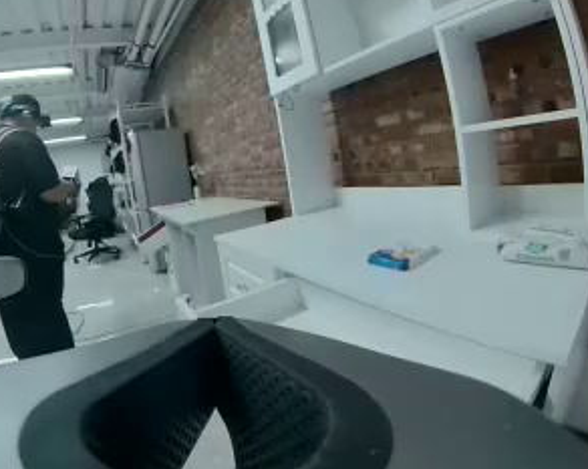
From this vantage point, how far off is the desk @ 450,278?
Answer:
0.54 metres.
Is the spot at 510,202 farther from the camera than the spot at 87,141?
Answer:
No.
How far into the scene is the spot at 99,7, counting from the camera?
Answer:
2.05 metres.
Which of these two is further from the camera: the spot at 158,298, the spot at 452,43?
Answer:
The spot at 158,298.
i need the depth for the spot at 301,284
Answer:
0.77 metres.
